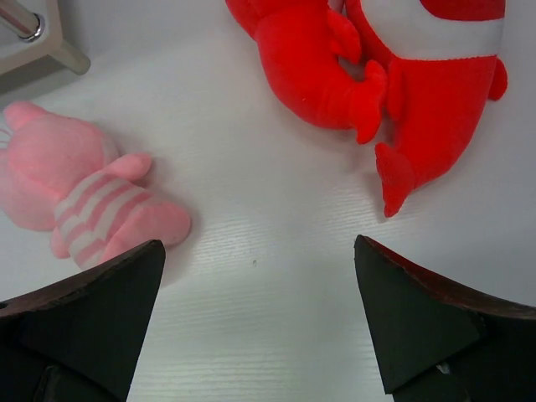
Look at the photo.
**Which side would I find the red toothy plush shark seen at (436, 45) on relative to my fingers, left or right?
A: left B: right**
B

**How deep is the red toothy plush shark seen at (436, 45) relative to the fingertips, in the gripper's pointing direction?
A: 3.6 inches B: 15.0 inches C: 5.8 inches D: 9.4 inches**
C

